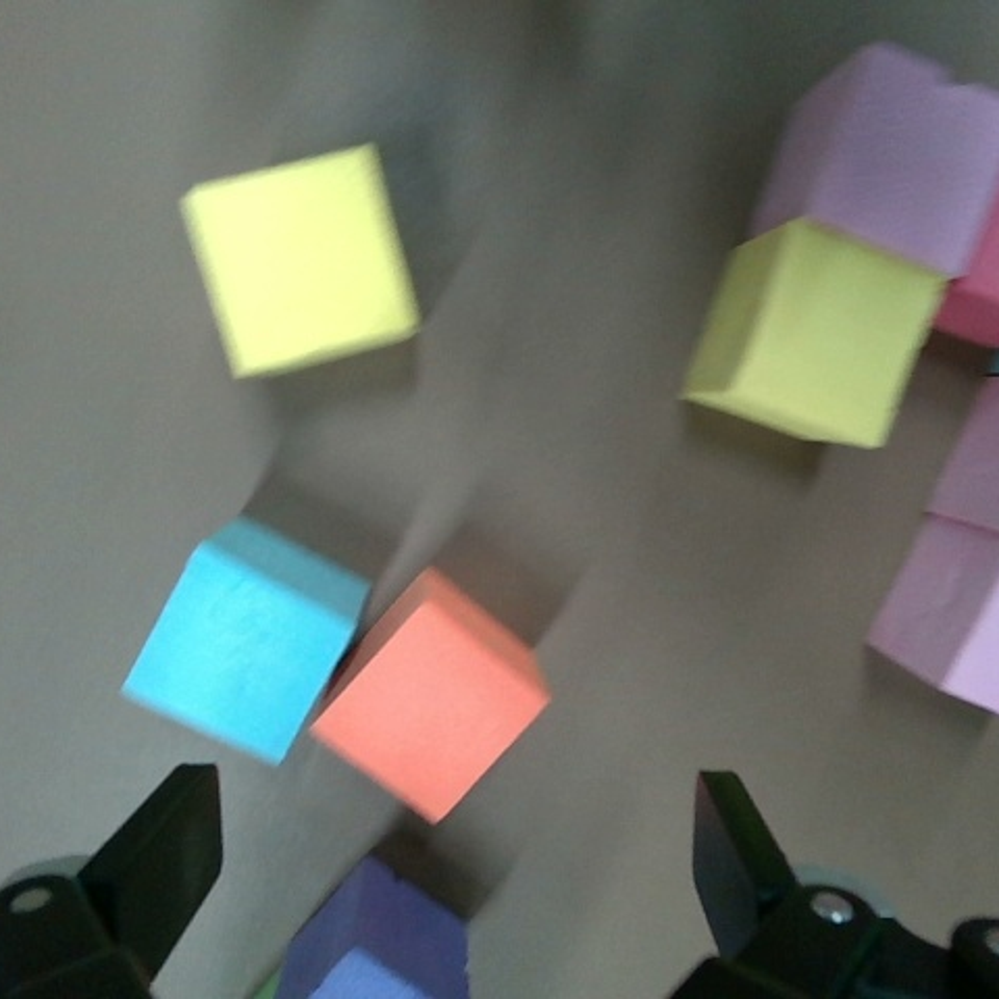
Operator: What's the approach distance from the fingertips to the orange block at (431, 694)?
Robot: 12.4 centimeters.
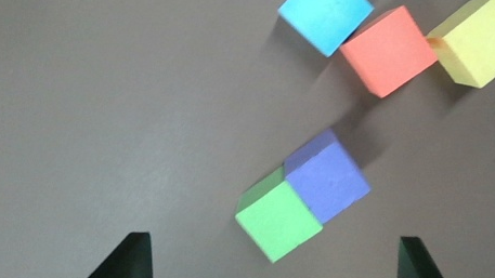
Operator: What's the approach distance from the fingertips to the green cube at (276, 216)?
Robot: 22.4 centimeters.
